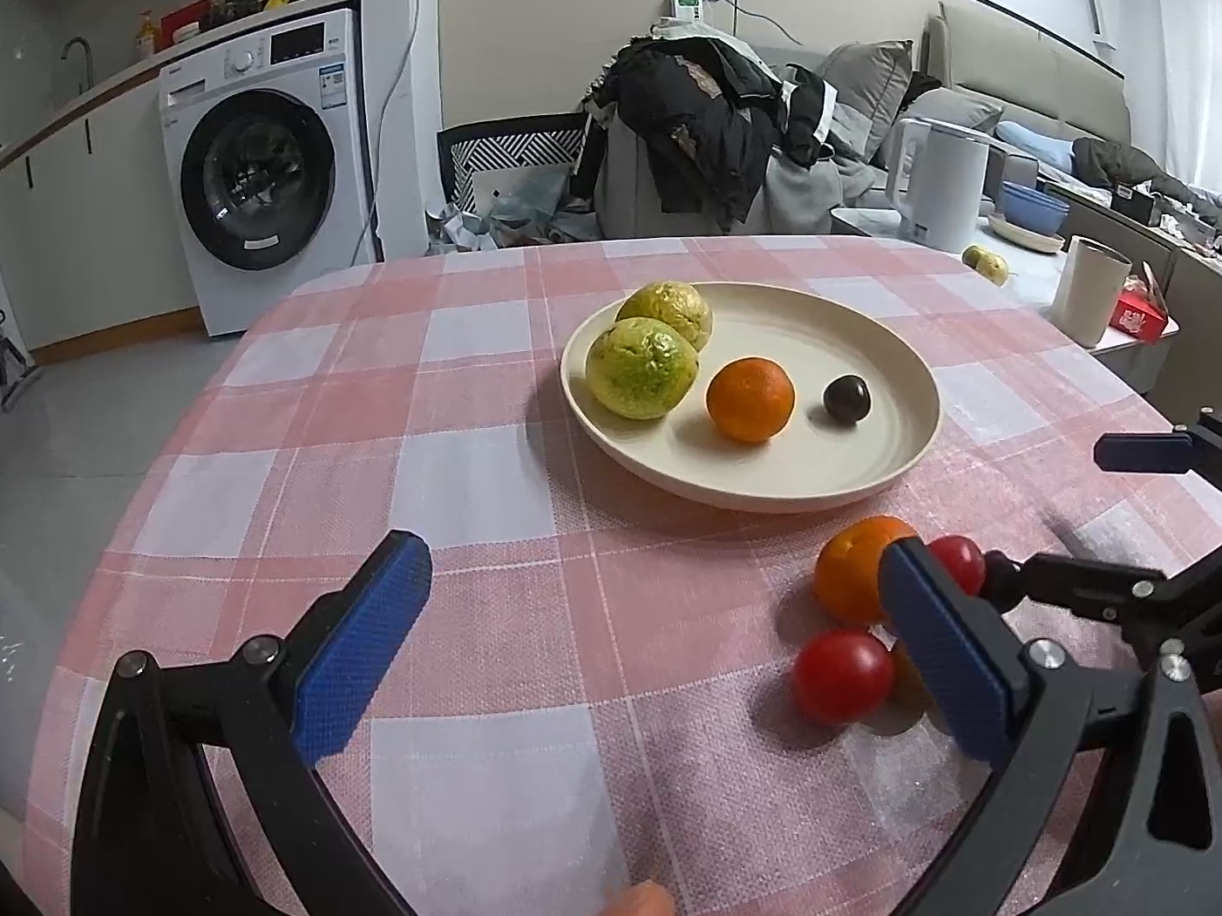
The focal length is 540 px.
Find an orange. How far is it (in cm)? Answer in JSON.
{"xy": [752, 395], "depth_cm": 23.7}
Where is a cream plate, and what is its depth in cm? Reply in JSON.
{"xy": [820, 465], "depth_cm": 24.2}
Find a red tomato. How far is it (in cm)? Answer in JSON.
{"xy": [844, 670], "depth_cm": 13.3}
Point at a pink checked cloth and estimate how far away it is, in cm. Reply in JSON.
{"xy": [582, 721], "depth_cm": 14.2}
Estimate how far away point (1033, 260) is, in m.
0.870
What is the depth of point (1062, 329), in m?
0.587
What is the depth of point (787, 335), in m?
0.342
